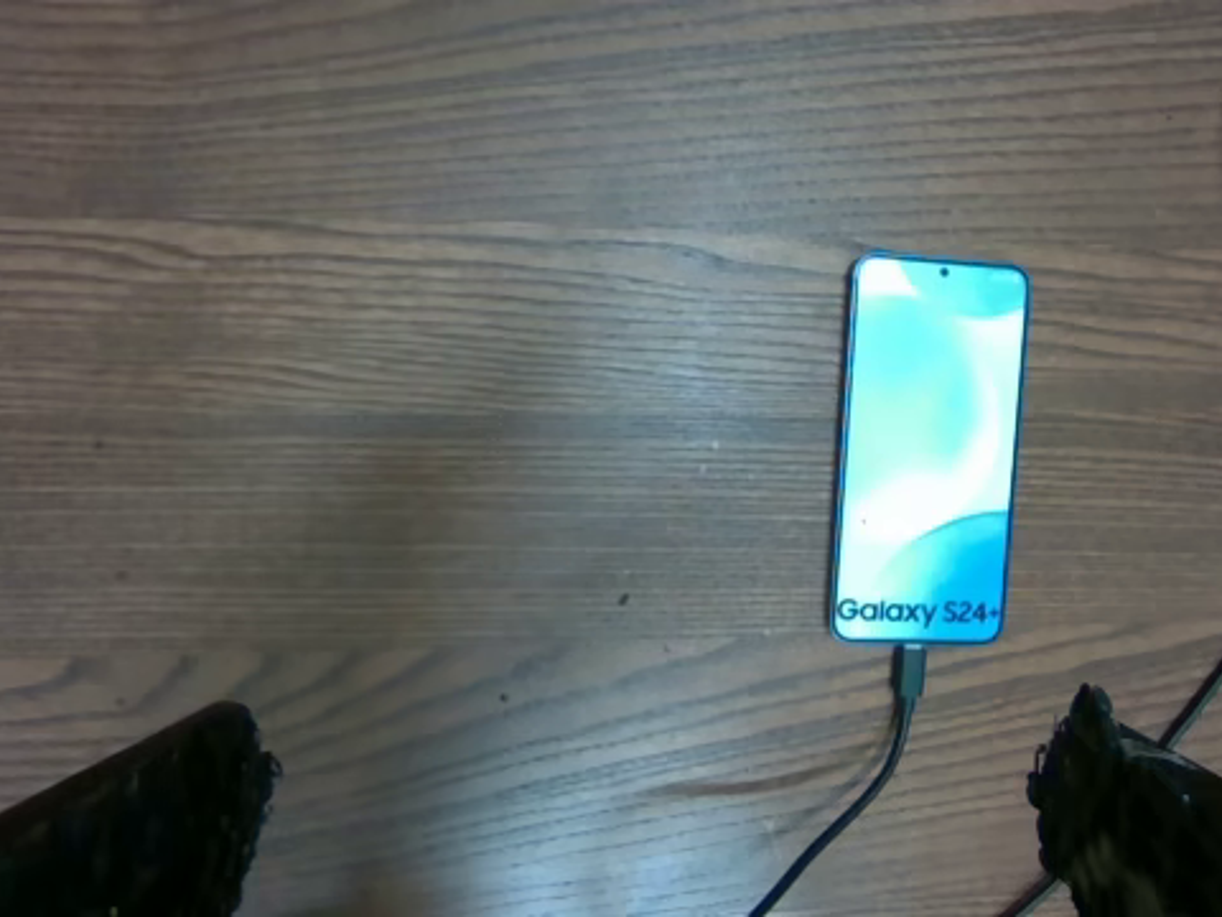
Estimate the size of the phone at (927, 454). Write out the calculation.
Actual span ≈ 15.7 cm
Edges: (912, 643), (943, 259)
Span in the image = √((943 − 912)² + (643 − 259)²) = 385 px
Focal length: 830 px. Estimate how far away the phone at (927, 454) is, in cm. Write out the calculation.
Distance = focal length × actual span ÷ span in the image = 830 × 15.7 ÷ 385 = 33.8 cm
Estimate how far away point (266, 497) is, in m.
0.313
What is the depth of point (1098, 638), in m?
0.364
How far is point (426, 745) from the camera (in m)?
0.328
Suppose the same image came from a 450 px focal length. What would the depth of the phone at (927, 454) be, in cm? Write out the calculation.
Distance = focal length × actual span ÷ span in the image = 450 × 15.7 ÷ 385 = 18.4 cm
